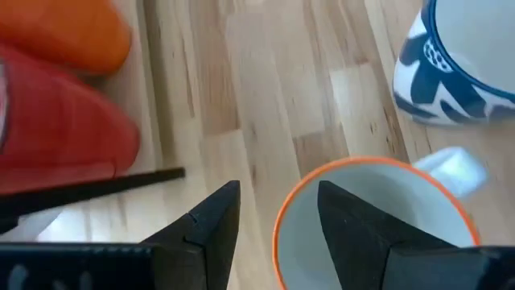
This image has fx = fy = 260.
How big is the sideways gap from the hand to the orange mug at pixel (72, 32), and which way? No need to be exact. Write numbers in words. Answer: left fourteen centimetres
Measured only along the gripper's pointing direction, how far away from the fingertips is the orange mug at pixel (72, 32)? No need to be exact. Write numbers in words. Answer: nine centimetres
